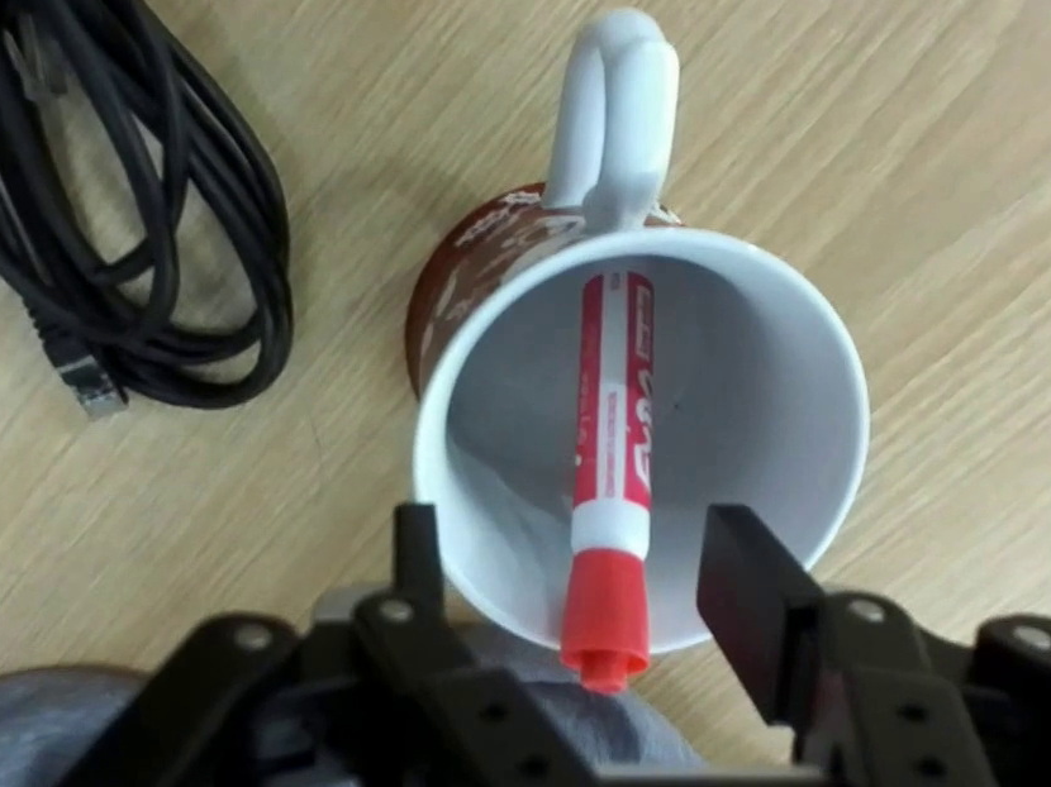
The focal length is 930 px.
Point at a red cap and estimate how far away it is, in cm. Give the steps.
Pixel: (603, 621)
Endpoints: (604, 549), (604, 692)
Apparent size = 692 - 549 = 143 px
Physical size ≈ 2.9 cm
Depth = focal length × physical size / apparent size = 930 × 2.9 / 143 = 18.9 cm
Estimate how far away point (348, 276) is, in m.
0.26
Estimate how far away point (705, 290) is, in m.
0.23
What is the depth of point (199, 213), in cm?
25.6
